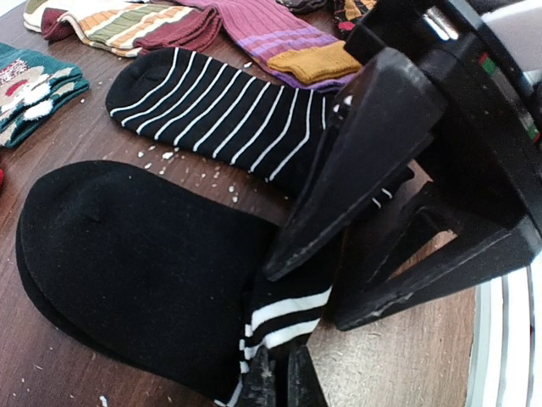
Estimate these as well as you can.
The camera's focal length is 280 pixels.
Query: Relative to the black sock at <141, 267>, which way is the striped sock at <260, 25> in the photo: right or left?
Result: right
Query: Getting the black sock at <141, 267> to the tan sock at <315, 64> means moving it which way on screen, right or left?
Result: right
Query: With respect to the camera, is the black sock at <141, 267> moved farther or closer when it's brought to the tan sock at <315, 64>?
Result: farther
